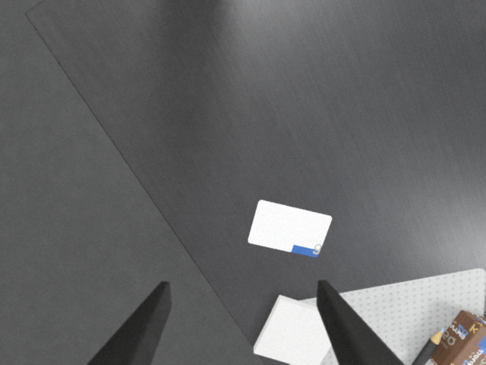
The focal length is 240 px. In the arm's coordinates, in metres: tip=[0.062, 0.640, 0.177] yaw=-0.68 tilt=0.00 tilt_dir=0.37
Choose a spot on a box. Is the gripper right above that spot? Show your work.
Box: at (462, 341)
Spot straight below the gripper: (242, 188)
Gap right in the image ≈ 0.268 m
Gap up in the image ≈ -0.190 m
Image right, in the arm's axes = (cos(yaw), sin(yaw)) = (cos(-0.68), sin(-0.68)) = (0.778, -0.629)
Image up, in the arm's axes = (-sin(yaw), cos(yaw)) = (0.629, 0.778)
Move = gap right · image right + gap up · image up = 0.268 · (0.778, -0.629) + (-0.190) · (0.629, 0.778) = (0.089, -0.316) m
Goal = tip + move = (0.062, 0.640) + (0.089, -0.316) = (0.151, 0.324) m
Distance to move = √(0.089² + (-0.316)²) = 0.328 m
Lined up (within 0.02 m)? 0.328 ≥ 0.02, so no
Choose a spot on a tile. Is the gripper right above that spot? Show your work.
Tile: at (293, 334)
Spot straight below the gripper: (242, 188)
Gap right in the image ≈ 0.064 m
Gap up in the image ≈ -0.192 m
Image right, in the arm's axes = (cos(yaw), sin(yaw)) = (cos(-0.68), sin(-0.68)) = (0.778, -0.629)
Image up, in the arm's axes = (-sin(yaw), cos(yaw)) = (0.629, 0.778)
Move = gap right · image right + gap up · image up = 0.064 · (0.778, -0.629) + (-0.192) · (0.629, 0.778) = (-0.071, -0.190) m
Goal = tip + move = (0.062, 0.640) + (-0.071, -0.190) = (-0.009, 0.450) m
Distance to move = √((-0.071)² + (-0.190)²) = 0.203 m
Lined up (within 0.02 m)? 0.203 ≥ 0.02, so no
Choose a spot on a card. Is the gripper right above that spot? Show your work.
Card: at (288, 229)
Spot straight below the gripper: (242, 188)
Gap right in the image ≈ 0.052 m
Gap up in the image ≈ -0.049 m
Image right, in the arm's axes = (cos(yaw), sin(yaw)) = (cos(-0.68), sin(-0.68)) = (0.778, -0.629)
Image up, in the arm's axes = (-sin(yaw), cos(yaw)) = (0.629, 0.778)
Move = gap right · image right + gap up · image up = 0.052 · (0.778, -0.629) + (-0.049) · (0.629, 0.778) = (0.010, -0.071) m
Goal = tip + move = (0.062, 0.640) + (0.010, -0.071) = (0.072, 0.569) m
Distance to move = √(0.010² + (-0.071)²) = 0.072 m
Lined up (within 0.02 m)? 0.072 ≥ 0.02, so no
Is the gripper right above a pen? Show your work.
Pen: at (428, 349)
Spot straight below the gripper: (242, 188)
Gap right in the image ≈ 0.241 m
Gap up in the image ≈ -0.218 m
Image right, in the arm's axes = (cos(yaw), sin(yaw)) = (cos(-0.68), sin(-0.68)) = (0.778, -0.629)
Image up, in the arm's axes = (-sin(yaw), cos(yaw)) = (0.629, 0.778)
Move = gap right · image right + gap up · image up = 0.241 · (0.778, -0.629) + (-0.218) · (0.629, 0.778) = (0.050, -0.321) m
Goal = tip + move = (0.062, 0.640) + (0.050, -0.321) = (0.112, 0.319) m
Distance to move = √(0.050² + (-0.321)²) = 0.325 m
Lined up (within 0.02 m)? 0.325 ≥ 0.02, so no
